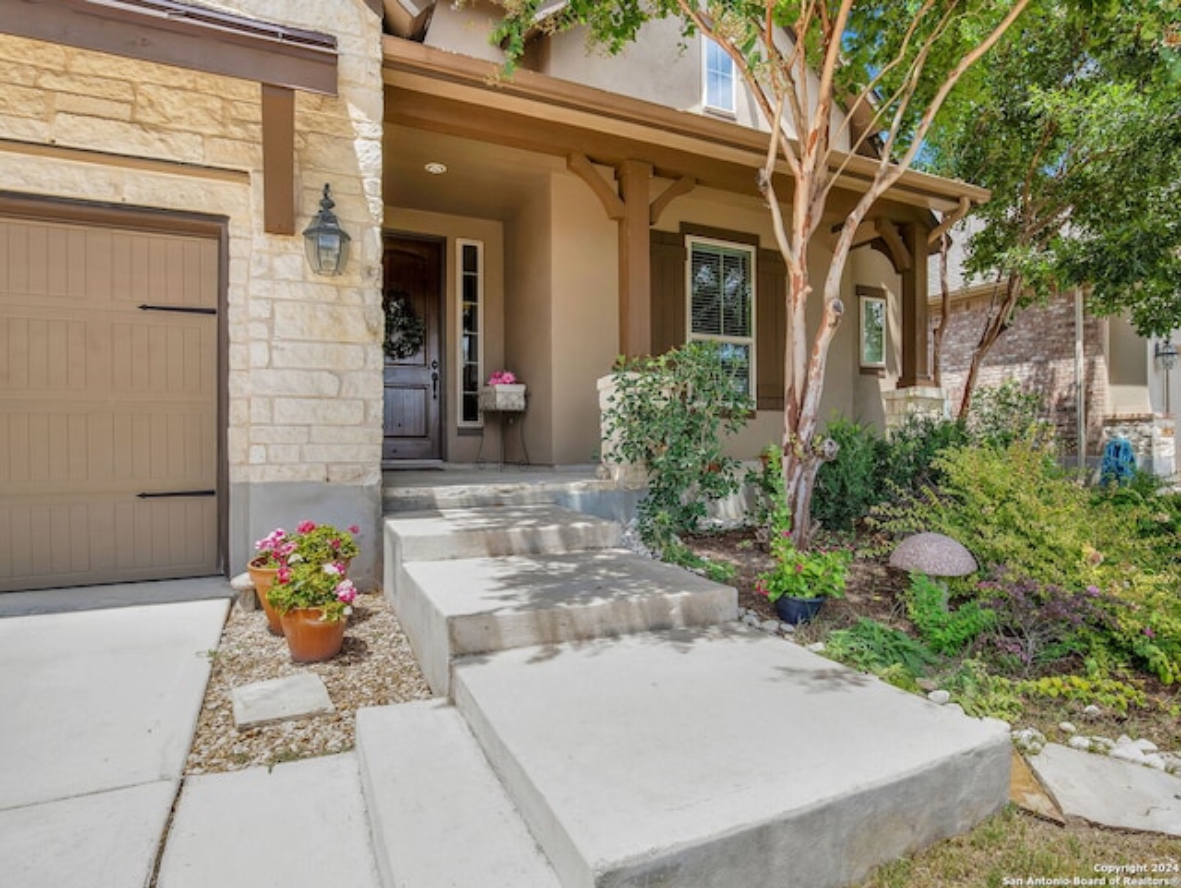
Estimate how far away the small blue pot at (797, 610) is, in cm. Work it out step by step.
Opposite edges: (774, 602), (824, 603)
Physical span ~ 24.1 cm
Apparent span = sqrt((824 - 774)**2 + (603 - 602)**2) = 50 px
Focal length ~ 660 px
Distance = focal length * physical span / apparent span = 660 * 24.1 / 50 = 318.1 cm
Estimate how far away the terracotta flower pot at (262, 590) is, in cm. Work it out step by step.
Opposite edges: (265, 565), (272, 633)
Physical span ~ 32.9 cm
Apparent span = sqrt((272 - 265)**2 + (633 - 565)**2) = 68 px
Distance = focal length * physical span / apparent span = 660 * 32.9 / 68 = 319.3 cm
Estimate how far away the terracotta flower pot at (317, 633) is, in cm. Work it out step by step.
Opposite edges: (280, 621), (346, 621)
Physical span ~ 28.3 cm
Apparent span = 346 - 280 = 66 px
Distance = focal length * physical span / apparent span = 660 * 28.3 / 66 = 283.0 cm
